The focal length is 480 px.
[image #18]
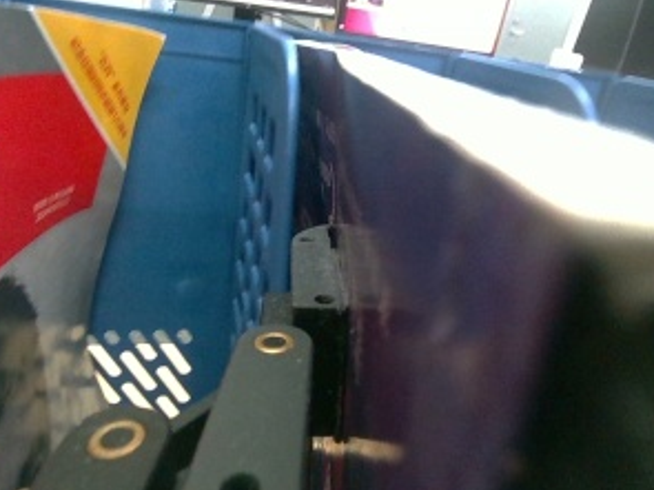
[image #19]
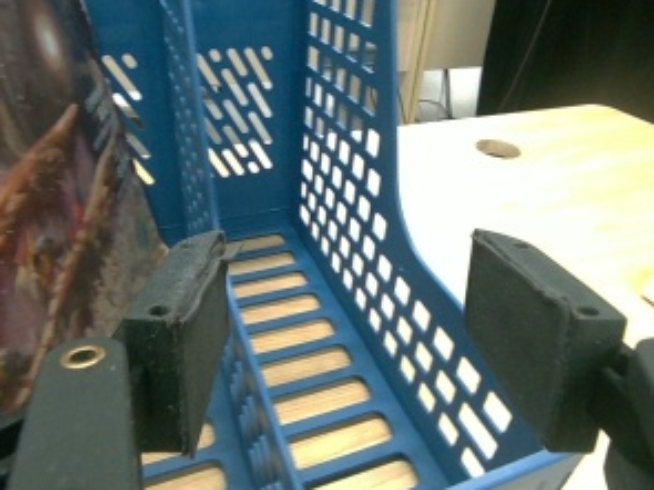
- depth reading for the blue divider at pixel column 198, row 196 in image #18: 0.193m
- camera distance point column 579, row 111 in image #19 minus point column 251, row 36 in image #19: 0.368m
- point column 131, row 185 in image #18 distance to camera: 0.182m
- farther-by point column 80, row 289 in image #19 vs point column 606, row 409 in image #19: 0.121m
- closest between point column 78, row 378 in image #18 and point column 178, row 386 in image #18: point column 78, row 378 in image #18
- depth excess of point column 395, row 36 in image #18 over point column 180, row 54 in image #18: 1.563m
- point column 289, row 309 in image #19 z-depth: 0.303m
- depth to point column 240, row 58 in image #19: 0.291m
